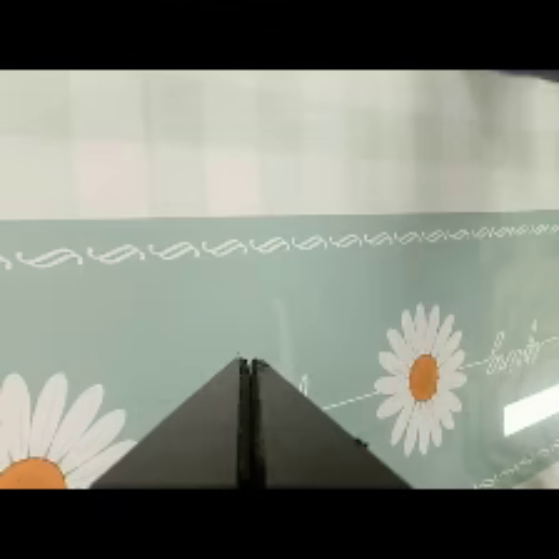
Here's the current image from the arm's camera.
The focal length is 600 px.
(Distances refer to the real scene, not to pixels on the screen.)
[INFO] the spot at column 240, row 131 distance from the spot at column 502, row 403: 14.1 inches.
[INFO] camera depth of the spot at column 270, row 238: 14.7 inches.
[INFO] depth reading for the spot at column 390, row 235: 17.5 inches.
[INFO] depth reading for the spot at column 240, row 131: 14.1 inches.
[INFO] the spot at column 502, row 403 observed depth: 21.5 inches.
